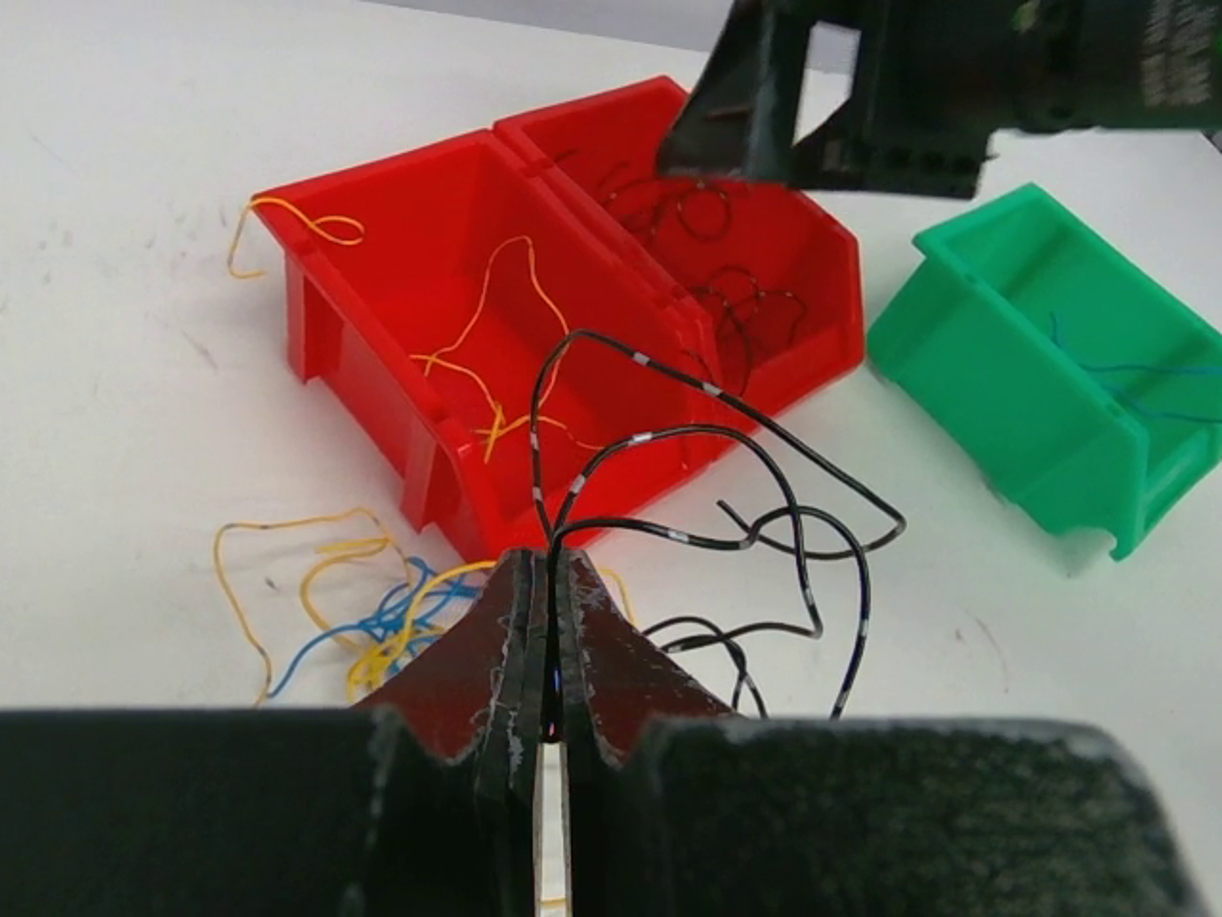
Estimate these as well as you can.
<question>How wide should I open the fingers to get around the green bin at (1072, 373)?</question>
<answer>7.3 in.</answer>
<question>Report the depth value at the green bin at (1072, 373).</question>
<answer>15.0 in.</answer>
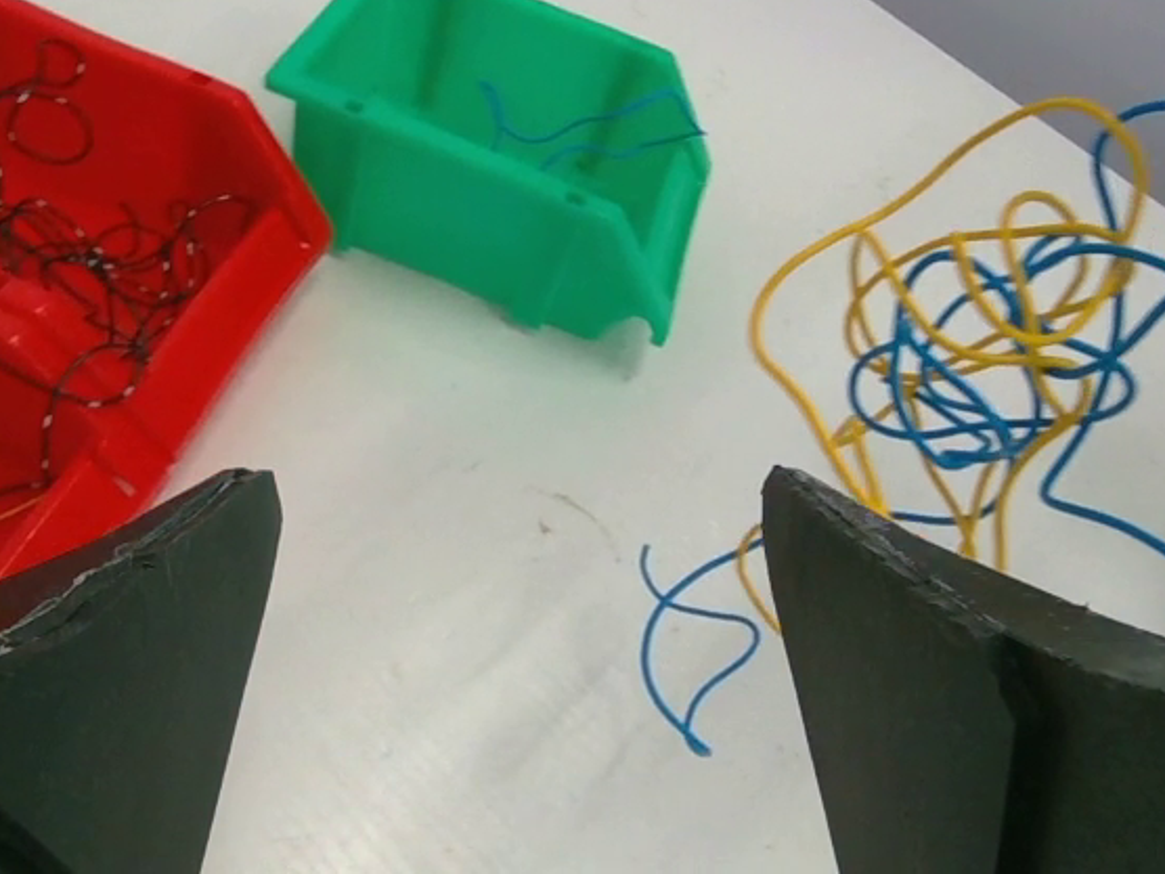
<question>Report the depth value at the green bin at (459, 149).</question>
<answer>13.2 in.</answer>
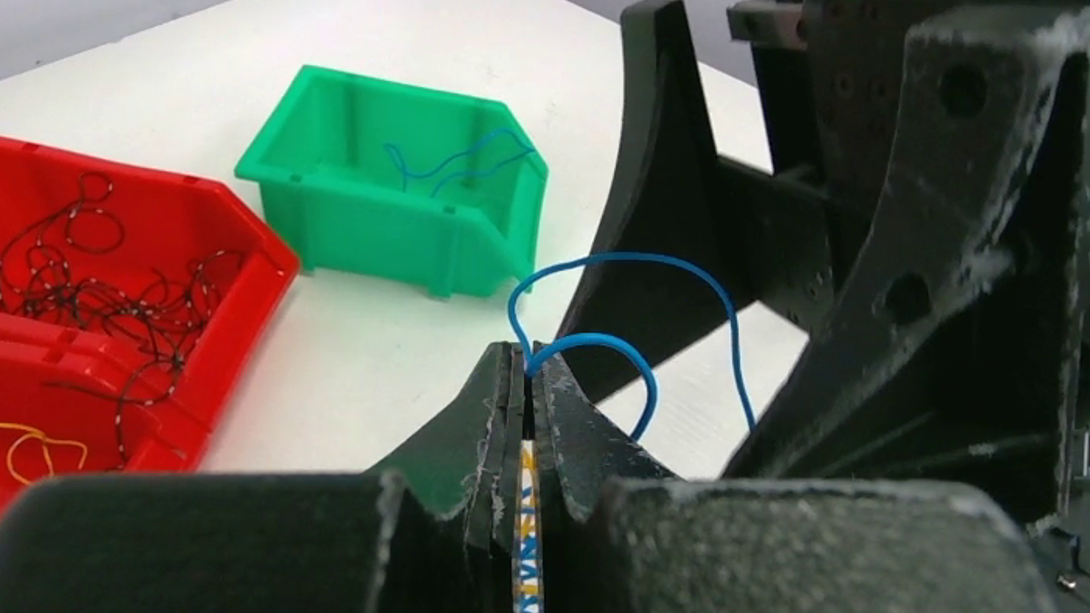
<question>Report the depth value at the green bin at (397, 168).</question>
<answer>19.6 in.</answer>
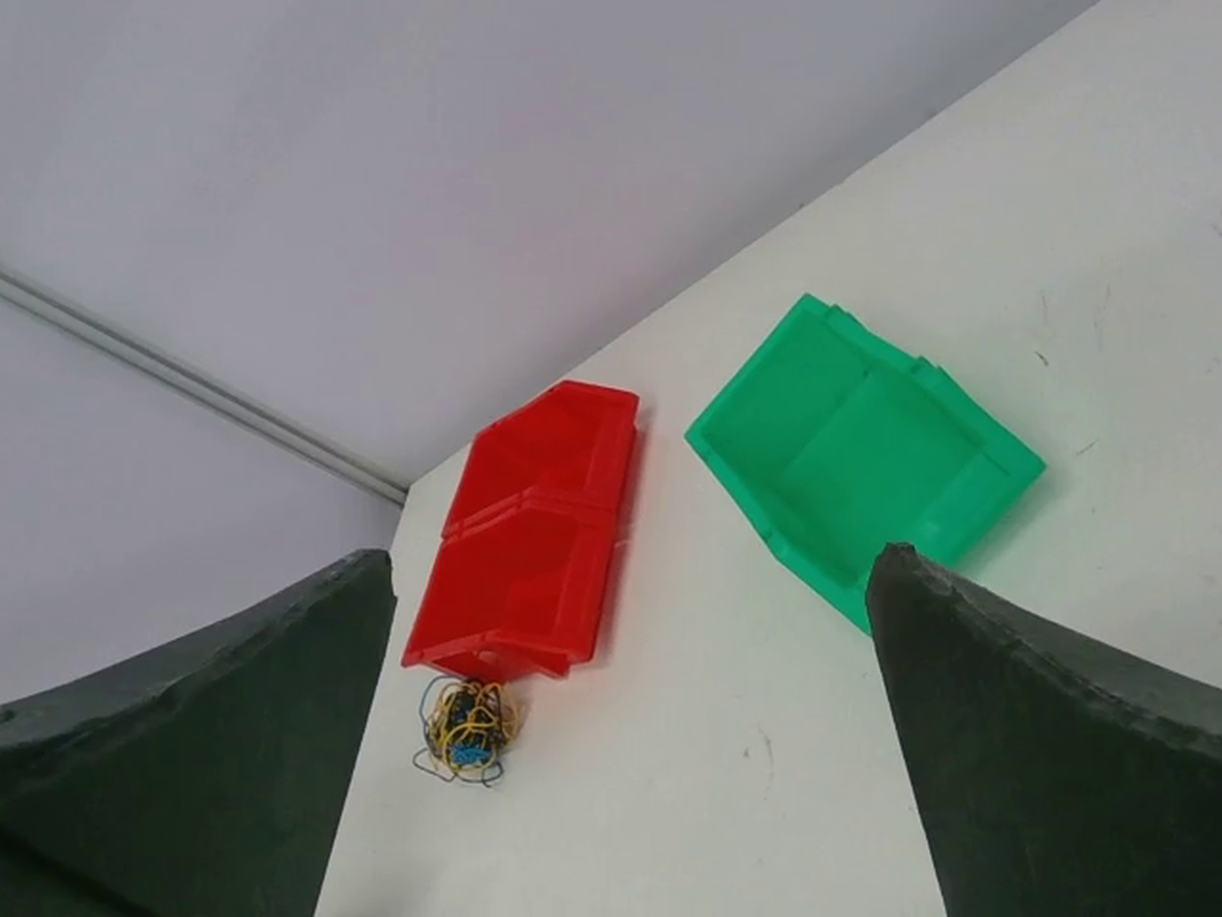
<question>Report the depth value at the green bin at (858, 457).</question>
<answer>20.4 in.</answer>
